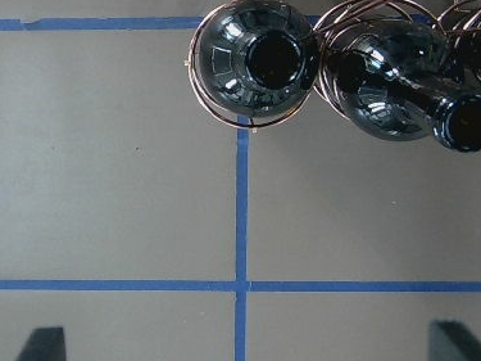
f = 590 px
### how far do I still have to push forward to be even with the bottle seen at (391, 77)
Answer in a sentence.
Along the tool axis, the bottle seen at (391, 77) sits beyond the tool tip by 17 centimetres.

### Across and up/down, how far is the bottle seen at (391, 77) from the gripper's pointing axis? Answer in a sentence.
To line the gripper up with the bottle seen at (391, 77) in its own frame, it should move 9 centimetres right and 6 centimetres up.

